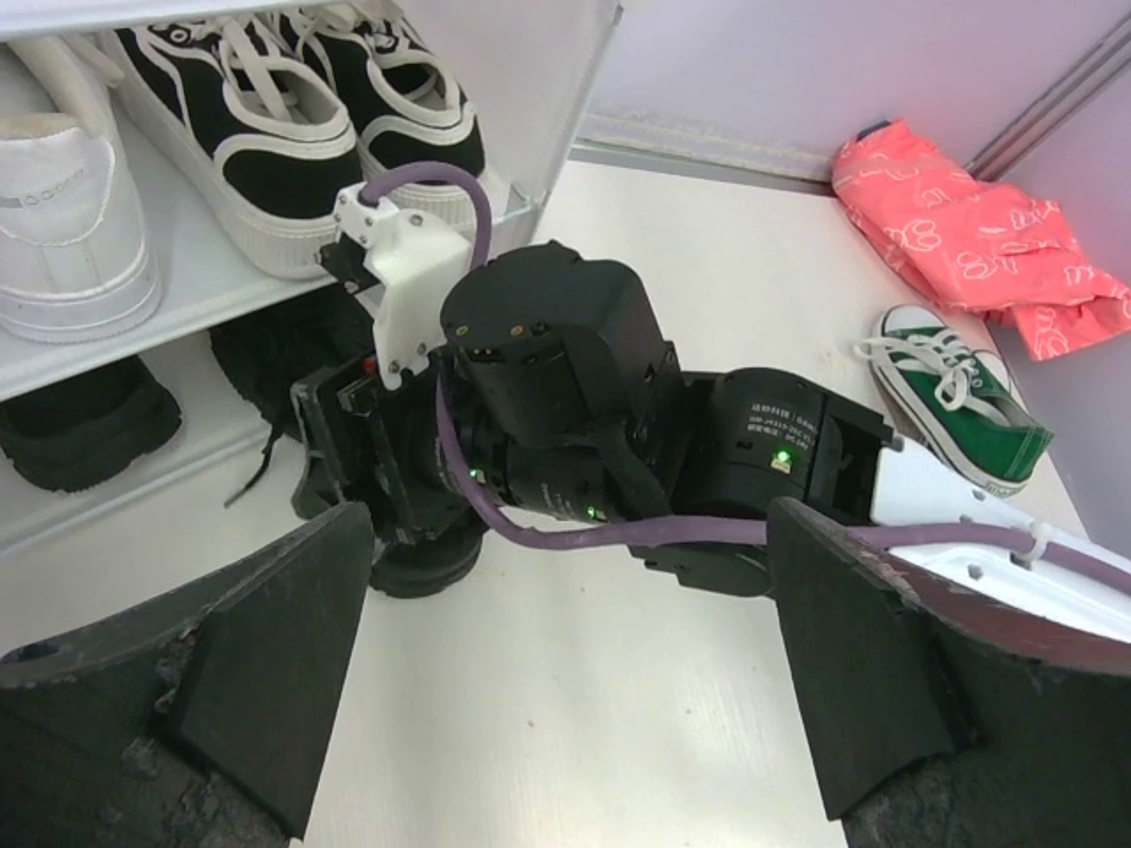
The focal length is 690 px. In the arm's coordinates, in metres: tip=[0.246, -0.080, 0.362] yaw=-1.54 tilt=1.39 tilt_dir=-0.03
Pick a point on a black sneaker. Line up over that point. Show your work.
Black sneaker: pixel (73, 433)
Going straight down, the gripper lands at: (389, 700)
Error right in the image ≈ -0.196 m
Error up in the image ≈ 0.123 m
Image right, in the arm's axes = (cos(yaw), sin(yaw)) = (cos(-1.54), sin(-1.54)) = (0.031, -1.000)
Image up, in the arm's axes = (-sin(yaw), cos(yaw)) = (1.000, 0.031)
Move = error right * image right + error up * image up = -0.196 * (0.031, -1.000) + 0.123 * (1.000, 0.031) = (0.117, 0.200) m
Goal = tip + move = (0.246, -0.080) + (0.117, 0.200) = (0.363, 0.120) m
Length of the move = sqrt(0.117^2 + 0.200^2) = 0.232 m
Lined up before moving (within 0.02 m)? 0.232 >= 0.02, so no
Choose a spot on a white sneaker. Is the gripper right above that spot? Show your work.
White sneaker: pixel (80, 281)
Going straight down, the gripper lands at: (389, 700)
Error right in the image ≈ -0.169 m
Error up in the image ≈ 0.139 m
Image right, in the arm's axes = (cos(yaw), sin(yaw)) = (cos(-1.54), sin(-1.54)) = (0.031, -1.000)
Image up, in the arm's axes = (-sin(yaw), cos(yaw)) = (1.000, 0.031)
Move = error right * image right + error up * image up = -0.169 * (0.031, -1.000) + 0.139 * (1.000, 0.031) = (0.134, 0.173) m
Goal = tip + move = (0.246, -0.080) + (0.134, 0.173) = (0.380, 0.093) m
Length of the move = sqrt(0.134^2 + 0.173^2) = 0.219 m
Lined up (within 0.02 m)? 0.219 >= 0.02, so no
